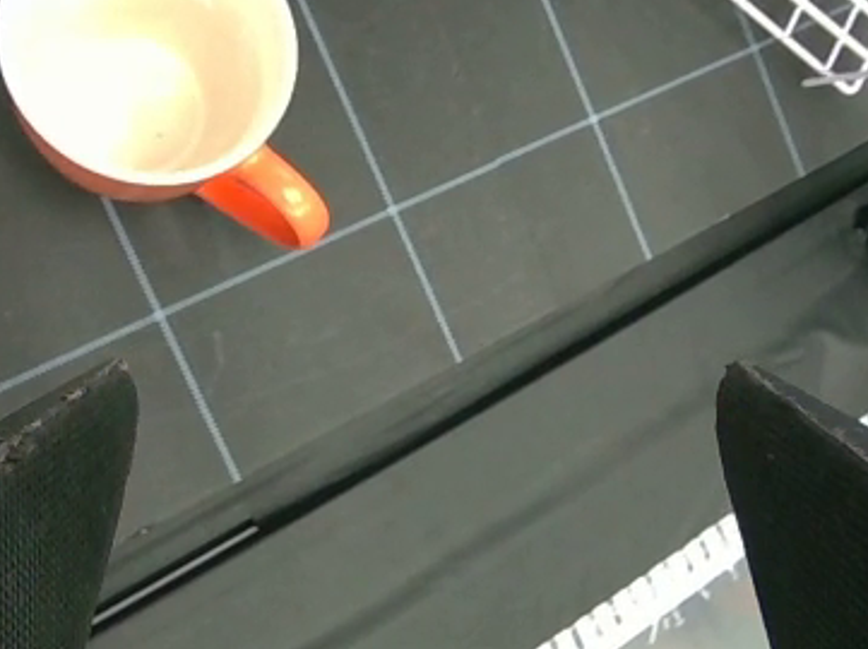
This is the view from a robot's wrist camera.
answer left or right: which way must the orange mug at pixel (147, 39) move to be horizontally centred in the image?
Right
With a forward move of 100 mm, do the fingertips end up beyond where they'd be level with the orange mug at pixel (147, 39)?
Nope
